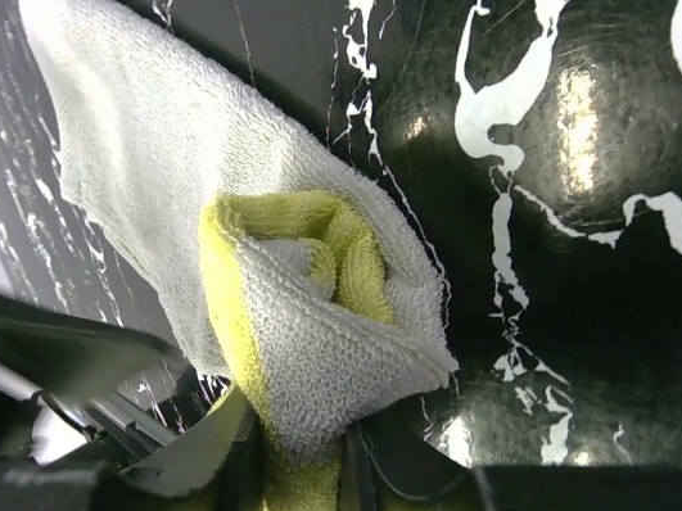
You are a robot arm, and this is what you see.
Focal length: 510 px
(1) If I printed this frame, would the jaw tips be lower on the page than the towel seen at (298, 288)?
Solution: Yes.
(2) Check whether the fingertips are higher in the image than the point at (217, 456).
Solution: Yes.
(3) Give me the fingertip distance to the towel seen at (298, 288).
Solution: 2.1in.
